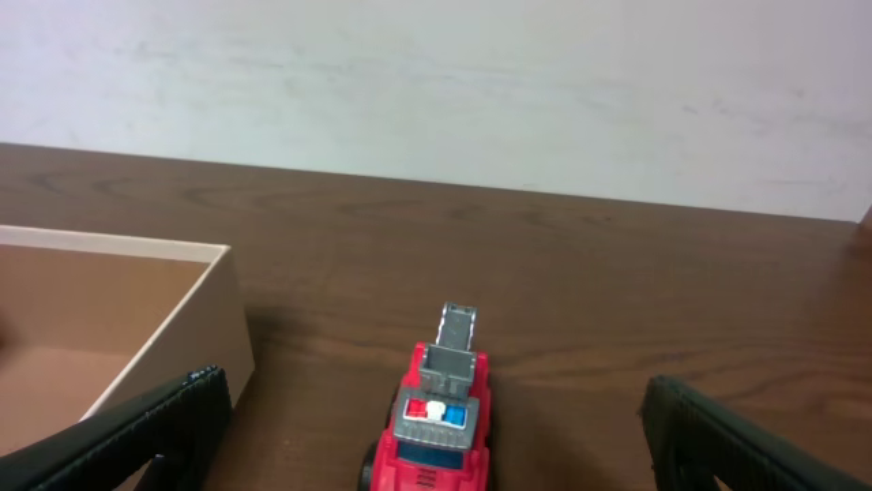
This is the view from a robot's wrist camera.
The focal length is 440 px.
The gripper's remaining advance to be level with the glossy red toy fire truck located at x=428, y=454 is 0.078m.
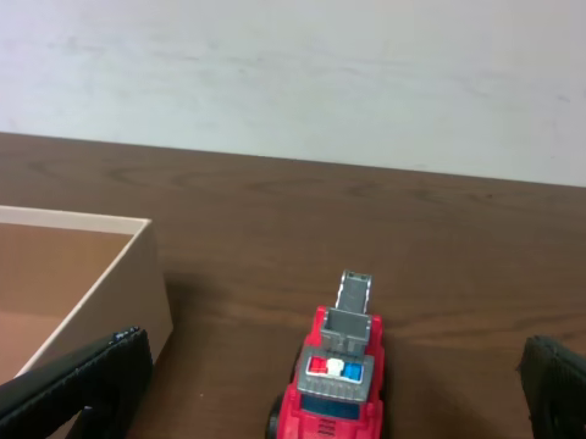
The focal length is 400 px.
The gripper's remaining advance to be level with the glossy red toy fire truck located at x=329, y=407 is 0.078m.
